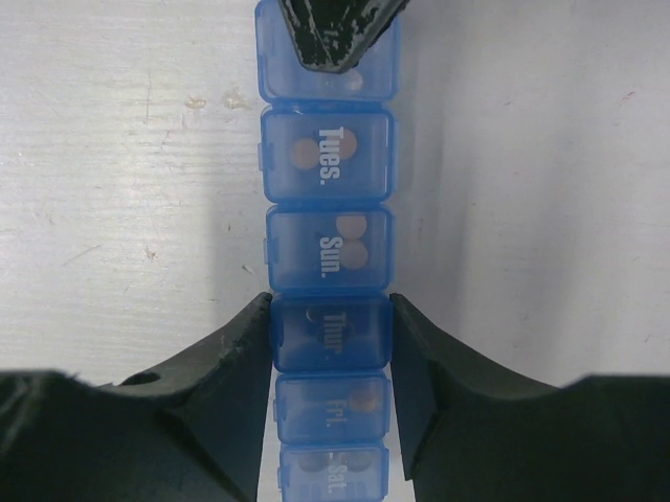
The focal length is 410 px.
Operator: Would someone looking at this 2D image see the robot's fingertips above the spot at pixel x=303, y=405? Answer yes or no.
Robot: Yes
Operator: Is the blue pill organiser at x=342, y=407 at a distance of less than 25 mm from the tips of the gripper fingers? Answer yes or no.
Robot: No
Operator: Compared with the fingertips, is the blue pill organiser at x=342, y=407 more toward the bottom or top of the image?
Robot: Bottom
